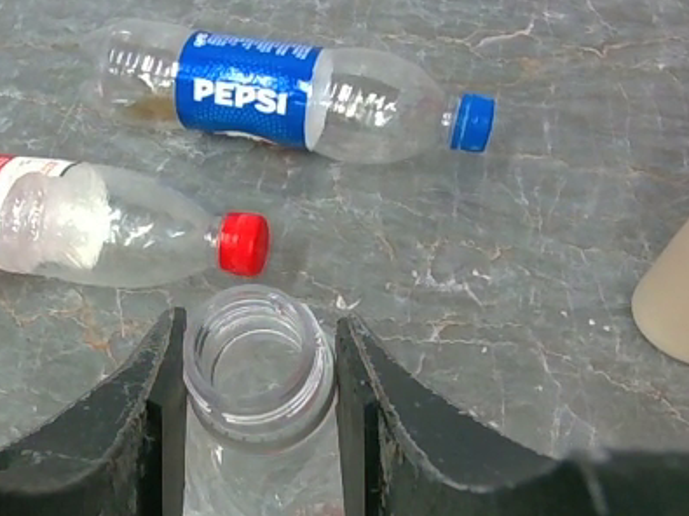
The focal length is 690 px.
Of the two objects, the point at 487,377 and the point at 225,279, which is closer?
the point at 487,377

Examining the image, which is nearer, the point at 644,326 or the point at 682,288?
the point at 682,288

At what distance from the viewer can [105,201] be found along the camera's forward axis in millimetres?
331

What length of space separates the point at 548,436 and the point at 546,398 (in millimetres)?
18

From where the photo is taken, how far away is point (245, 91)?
364 mm

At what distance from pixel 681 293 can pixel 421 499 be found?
0.900ft

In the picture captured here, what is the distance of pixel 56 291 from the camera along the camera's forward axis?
0.37 meters

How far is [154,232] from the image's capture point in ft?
1.08

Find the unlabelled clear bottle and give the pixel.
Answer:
[257,370]

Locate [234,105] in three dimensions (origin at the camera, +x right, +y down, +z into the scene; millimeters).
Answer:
(-60, -83, 367)

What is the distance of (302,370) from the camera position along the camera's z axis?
0.471 ft

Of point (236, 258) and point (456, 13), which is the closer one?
point (236, 258)

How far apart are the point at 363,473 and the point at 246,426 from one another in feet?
0.14

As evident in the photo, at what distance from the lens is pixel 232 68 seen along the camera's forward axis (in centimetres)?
36.5

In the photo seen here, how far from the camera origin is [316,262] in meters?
0.37

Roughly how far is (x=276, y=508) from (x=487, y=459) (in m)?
0.25

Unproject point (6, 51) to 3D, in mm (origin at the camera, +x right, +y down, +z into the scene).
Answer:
(-240, -147, 460)

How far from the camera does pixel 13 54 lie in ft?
1.50
